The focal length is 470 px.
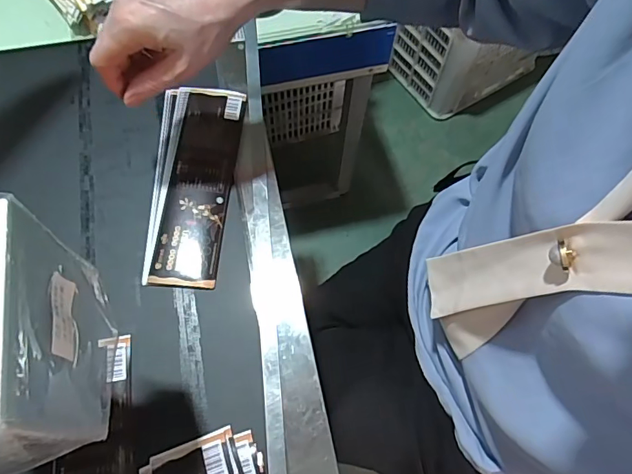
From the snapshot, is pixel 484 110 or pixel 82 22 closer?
pixel 82 22

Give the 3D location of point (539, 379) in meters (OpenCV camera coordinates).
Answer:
(0.173, 0.110, 0.360)

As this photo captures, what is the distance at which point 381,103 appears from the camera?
139.8 cm

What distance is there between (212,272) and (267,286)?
0.055m

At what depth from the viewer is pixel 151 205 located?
0.485 m

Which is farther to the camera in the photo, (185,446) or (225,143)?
(225,143)

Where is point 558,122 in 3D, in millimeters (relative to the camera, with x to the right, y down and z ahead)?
(150, -71, 289)

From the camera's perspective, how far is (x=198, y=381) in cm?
41.7

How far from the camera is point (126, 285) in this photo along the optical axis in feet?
1.476

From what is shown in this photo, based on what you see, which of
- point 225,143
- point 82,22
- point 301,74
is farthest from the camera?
point 301,74

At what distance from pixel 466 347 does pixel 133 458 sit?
0.306 m

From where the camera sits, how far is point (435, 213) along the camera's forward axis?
0.558 meters

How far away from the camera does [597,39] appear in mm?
258

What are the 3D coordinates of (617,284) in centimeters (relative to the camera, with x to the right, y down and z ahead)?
(16.6, 2.6, 25.7)

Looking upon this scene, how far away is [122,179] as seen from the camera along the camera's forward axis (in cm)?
49.7

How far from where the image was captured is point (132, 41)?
357 millimetres

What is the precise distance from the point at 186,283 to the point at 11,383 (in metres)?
0.277

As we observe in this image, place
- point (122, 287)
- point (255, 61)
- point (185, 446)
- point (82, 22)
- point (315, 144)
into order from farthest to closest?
point (315, 144), point (82, 22), point (255, 61), point (122, 287), point (185, 446)

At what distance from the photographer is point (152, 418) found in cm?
40.4

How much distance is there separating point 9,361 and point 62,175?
376mm

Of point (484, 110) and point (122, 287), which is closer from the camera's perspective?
point (122, 287)

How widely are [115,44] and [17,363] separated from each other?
0.269 m

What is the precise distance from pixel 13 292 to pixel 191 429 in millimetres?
258
